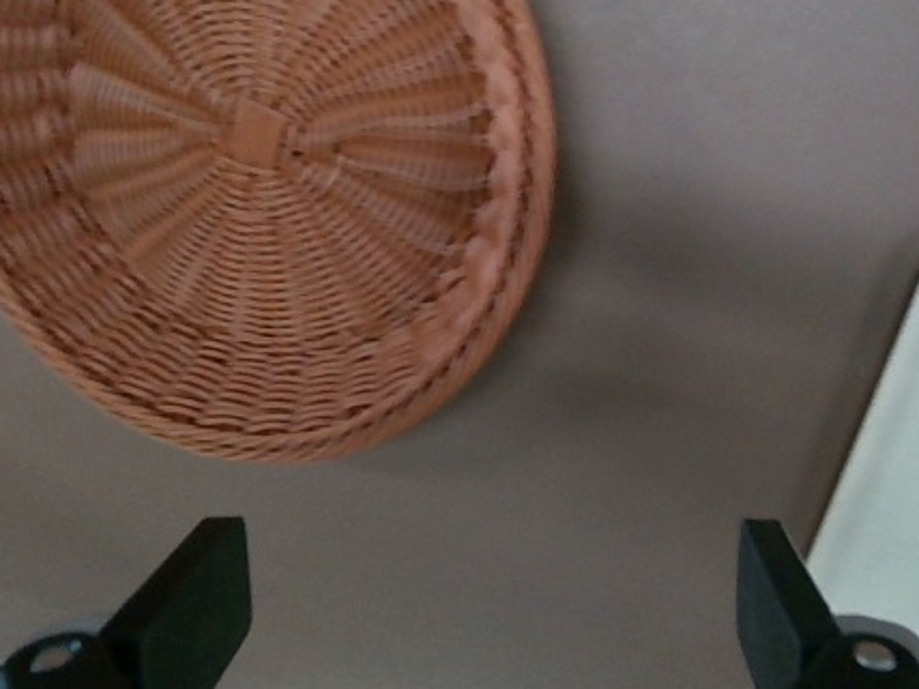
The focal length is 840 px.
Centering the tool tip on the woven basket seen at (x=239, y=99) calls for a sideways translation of 5.4 inches to the left.
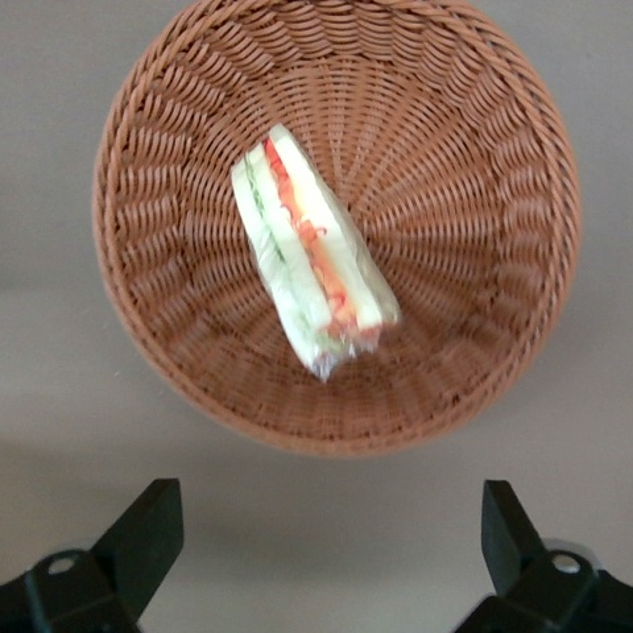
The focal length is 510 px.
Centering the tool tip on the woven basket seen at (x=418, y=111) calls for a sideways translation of 1.6 inches to the right.
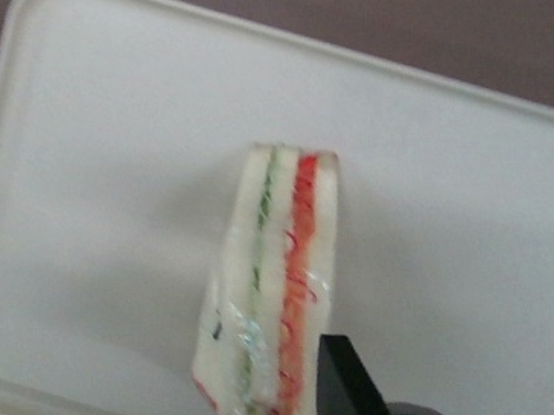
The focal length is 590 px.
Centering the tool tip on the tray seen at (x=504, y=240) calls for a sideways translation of 7.3 inches to the right.
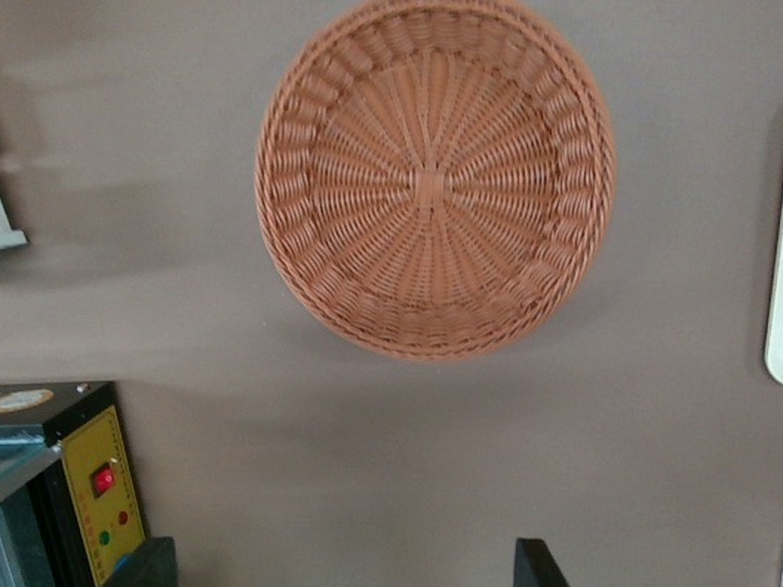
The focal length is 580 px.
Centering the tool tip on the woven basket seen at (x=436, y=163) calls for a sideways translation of 2.1 inches to the right.
